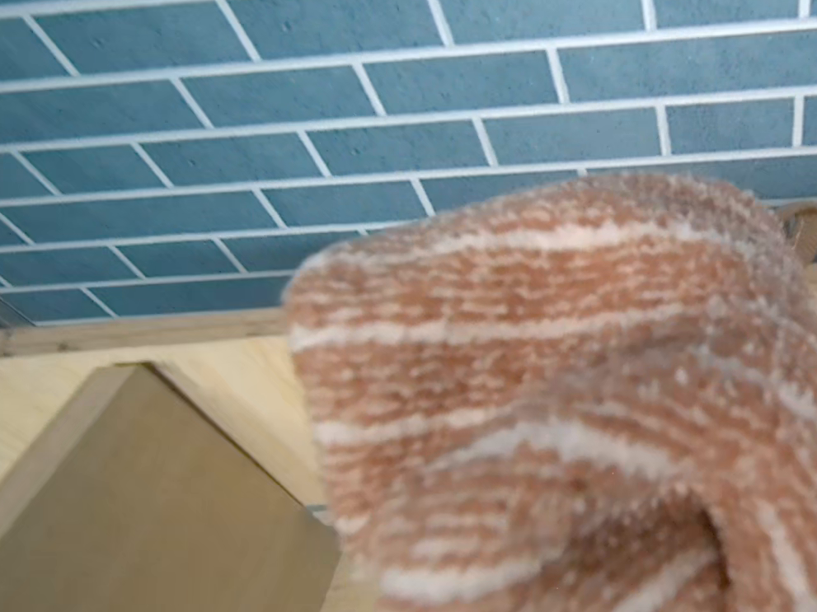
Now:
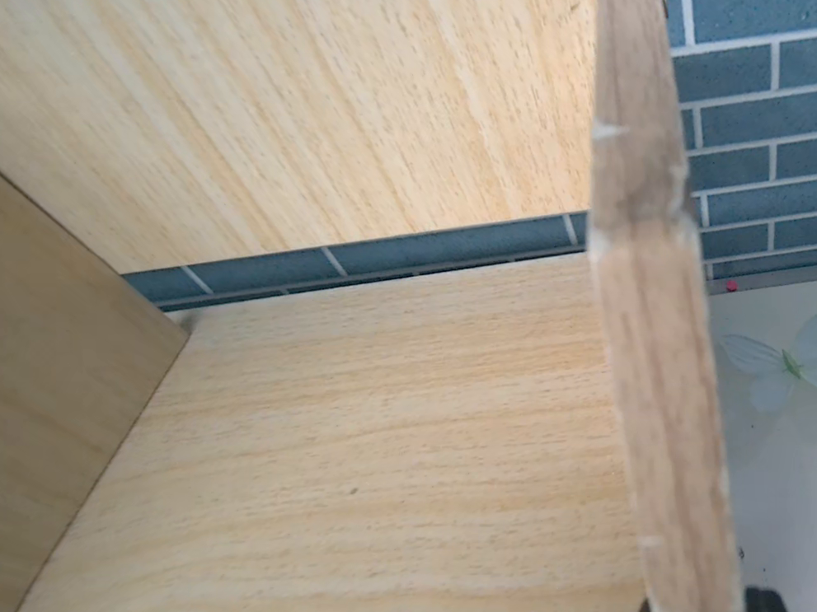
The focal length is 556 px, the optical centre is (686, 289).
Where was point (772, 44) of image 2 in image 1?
out of view
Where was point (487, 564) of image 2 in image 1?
out of view
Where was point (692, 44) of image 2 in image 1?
out of view
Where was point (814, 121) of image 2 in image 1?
out of view
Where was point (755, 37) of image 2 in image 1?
out of view
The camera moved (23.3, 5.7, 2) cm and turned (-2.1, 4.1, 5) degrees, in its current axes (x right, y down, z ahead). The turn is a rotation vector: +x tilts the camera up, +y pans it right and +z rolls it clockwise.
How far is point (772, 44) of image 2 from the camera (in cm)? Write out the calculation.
In image 1: out of view, so can't triangulate
Depth ≈ 41.8 cm
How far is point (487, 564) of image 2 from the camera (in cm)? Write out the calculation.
In image 1: out of view, so can't triangulate
Depth ≈ 15.9 cm
